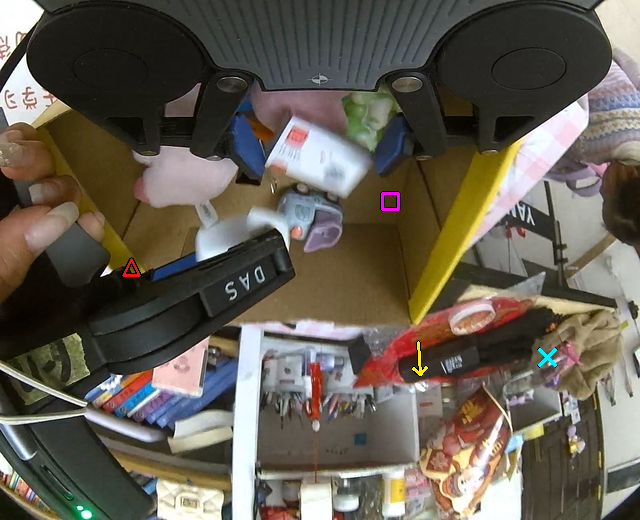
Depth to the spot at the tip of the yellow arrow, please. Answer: Approximately 531 millimeters.
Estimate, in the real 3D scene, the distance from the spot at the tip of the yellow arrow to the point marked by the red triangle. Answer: Approximately 538 millimeters.
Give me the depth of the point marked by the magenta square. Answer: Approximately 289 millimeters.
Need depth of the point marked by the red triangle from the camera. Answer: Approximately 203 millimeters.
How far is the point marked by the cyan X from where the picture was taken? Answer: Approximately 598 millimeters.
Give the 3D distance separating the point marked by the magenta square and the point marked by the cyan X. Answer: Approximately 733 millimeters.
